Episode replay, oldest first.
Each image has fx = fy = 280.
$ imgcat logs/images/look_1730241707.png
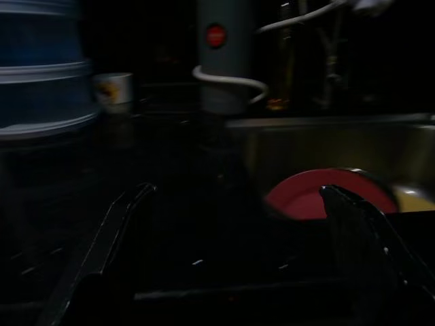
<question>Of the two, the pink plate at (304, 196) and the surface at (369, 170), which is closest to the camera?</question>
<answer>pink plate at (304, 196)</answer>
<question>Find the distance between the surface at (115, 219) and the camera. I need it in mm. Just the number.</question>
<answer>78</answer>
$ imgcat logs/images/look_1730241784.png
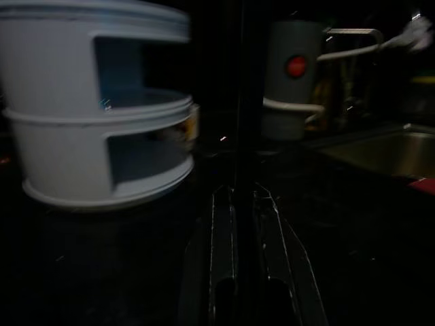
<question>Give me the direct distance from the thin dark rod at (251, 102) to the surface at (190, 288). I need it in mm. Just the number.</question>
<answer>48</answer>
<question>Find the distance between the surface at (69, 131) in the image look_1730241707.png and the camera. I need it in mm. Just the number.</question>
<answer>498</answer>
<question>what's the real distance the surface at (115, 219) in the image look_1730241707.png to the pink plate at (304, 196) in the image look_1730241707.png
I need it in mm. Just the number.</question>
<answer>397</answer>
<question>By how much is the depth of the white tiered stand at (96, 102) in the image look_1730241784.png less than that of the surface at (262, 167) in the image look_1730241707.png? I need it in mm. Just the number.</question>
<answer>299</answer>
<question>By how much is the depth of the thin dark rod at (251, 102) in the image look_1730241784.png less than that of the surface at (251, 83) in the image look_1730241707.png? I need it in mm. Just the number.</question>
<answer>487</answer>
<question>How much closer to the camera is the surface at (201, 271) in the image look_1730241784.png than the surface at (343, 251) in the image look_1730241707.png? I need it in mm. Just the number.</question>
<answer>26</answer>
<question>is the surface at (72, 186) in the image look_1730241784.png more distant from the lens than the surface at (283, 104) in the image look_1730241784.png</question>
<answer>No</answer>
